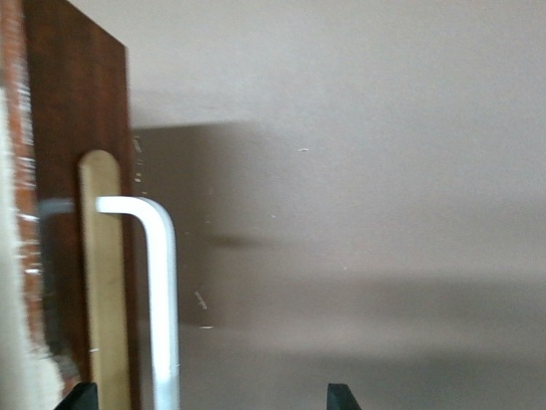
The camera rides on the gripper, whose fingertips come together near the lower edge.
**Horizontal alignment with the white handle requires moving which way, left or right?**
For the white handle, it's left.

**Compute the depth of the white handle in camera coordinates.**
It's roughly 7 inches from the lens.

